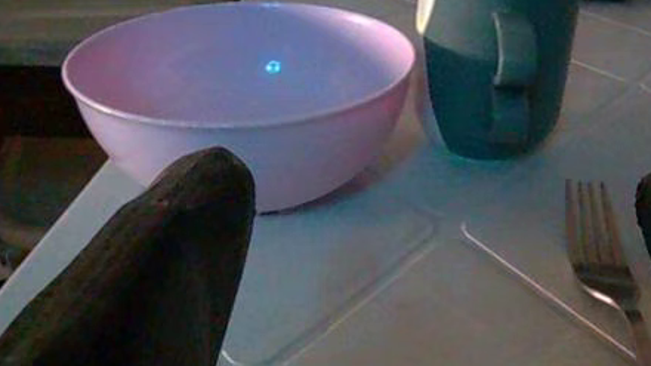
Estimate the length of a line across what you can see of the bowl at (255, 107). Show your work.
True span ≈ 11.3 cm
Endpoints: (79, 107), (401, 107)
Apparent span = 401 - 79 = 322 px
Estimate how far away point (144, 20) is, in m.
0.274
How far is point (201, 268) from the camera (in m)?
0.078
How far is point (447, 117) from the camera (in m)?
0.275
